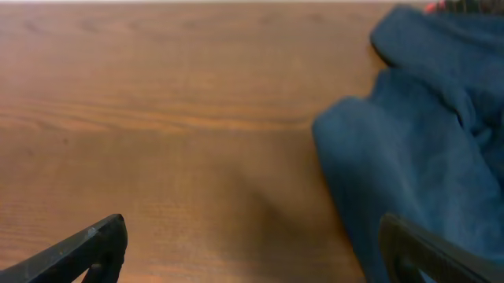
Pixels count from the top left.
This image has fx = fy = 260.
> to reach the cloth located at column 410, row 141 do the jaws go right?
Yep
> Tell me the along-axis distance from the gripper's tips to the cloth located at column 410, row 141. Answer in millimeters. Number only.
193
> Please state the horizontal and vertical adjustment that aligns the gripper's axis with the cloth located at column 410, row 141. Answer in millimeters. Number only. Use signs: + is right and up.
[183, -50]
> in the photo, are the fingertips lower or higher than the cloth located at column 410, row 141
Lower
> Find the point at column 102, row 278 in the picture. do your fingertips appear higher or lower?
Higher
